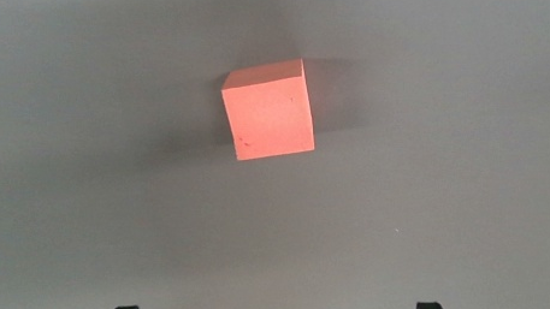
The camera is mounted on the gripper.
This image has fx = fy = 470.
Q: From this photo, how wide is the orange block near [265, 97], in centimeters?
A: 6.3
